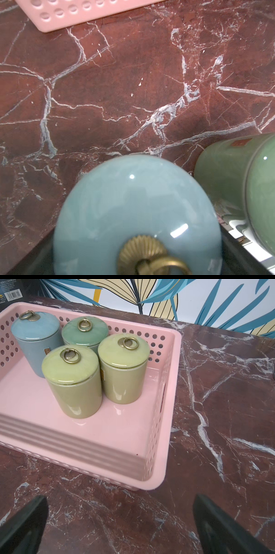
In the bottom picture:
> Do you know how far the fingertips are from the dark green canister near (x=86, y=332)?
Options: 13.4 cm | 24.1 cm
24.1 cm
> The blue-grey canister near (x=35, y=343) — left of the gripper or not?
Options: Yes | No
Yes
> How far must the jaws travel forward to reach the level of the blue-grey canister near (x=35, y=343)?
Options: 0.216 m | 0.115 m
0.216 m
